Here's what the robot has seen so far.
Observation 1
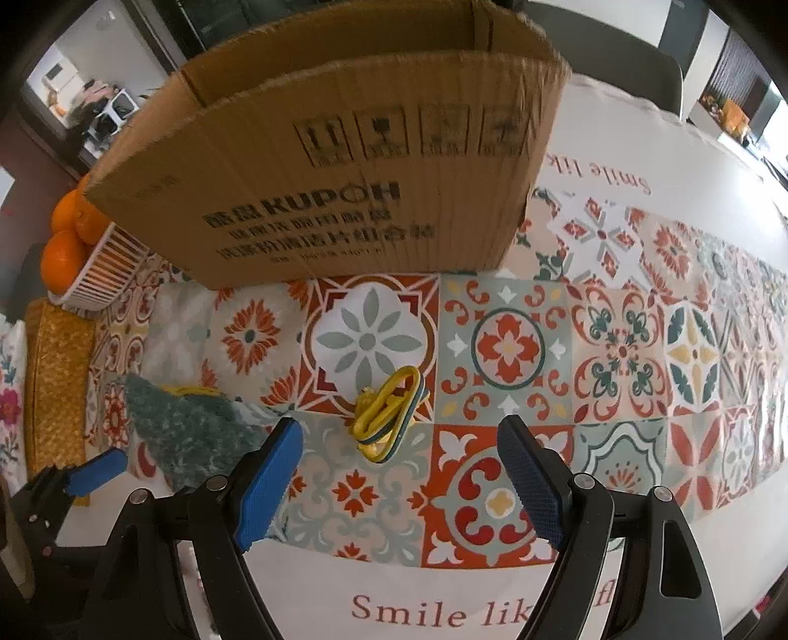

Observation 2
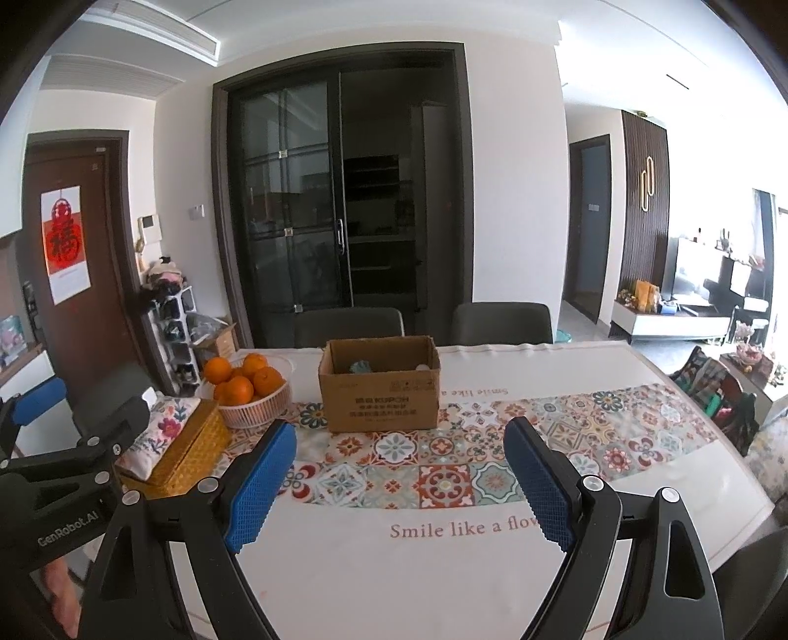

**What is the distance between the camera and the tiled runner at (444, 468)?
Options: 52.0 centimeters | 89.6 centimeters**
52.0 centimeters

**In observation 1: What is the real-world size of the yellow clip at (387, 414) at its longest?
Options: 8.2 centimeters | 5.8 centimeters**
5.8 centimeters

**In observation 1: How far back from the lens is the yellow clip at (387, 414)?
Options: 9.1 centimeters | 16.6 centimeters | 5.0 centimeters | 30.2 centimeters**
16.6 centimeters

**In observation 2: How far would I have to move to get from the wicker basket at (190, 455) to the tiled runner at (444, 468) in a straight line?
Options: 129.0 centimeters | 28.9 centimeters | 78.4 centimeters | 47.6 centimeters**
47.6 centimeters

